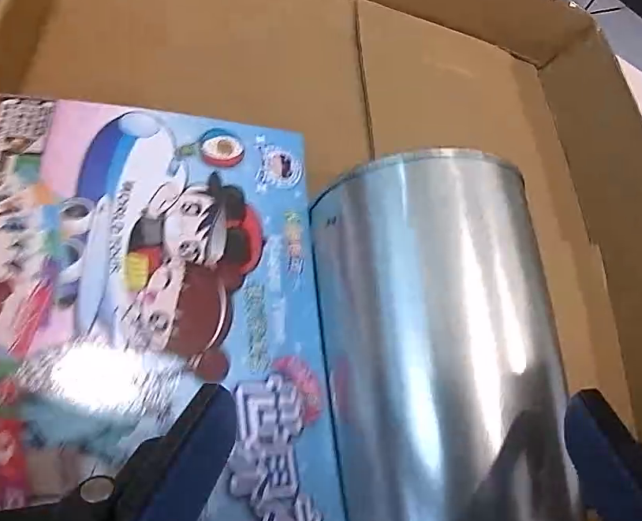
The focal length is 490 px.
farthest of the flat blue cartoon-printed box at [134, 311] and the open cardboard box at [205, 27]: the open cardboard box
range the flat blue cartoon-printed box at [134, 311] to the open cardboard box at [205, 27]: 16cm
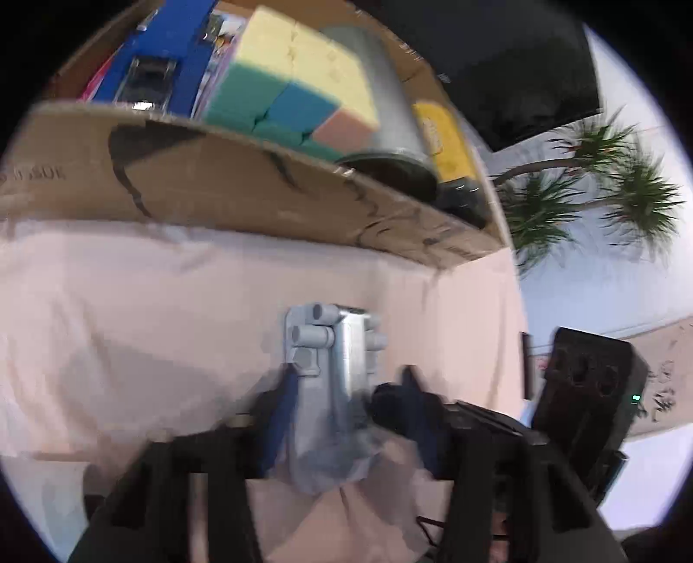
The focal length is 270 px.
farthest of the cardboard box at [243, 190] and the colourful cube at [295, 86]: the cardboard box
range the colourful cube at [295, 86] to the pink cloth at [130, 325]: 10cm
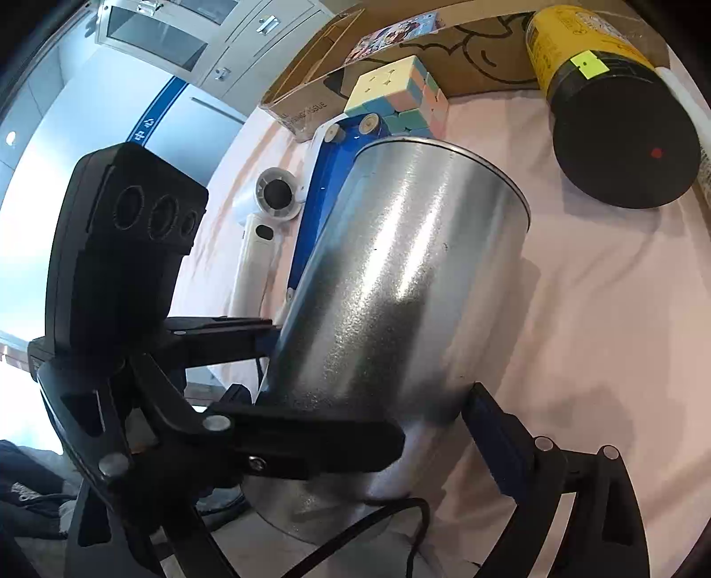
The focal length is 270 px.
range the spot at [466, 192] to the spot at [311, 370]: 8cm
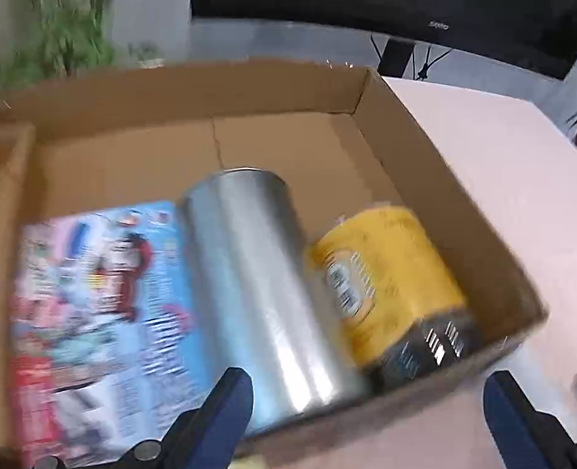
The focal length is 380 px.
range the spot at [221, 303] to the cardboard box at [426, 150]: 24cm
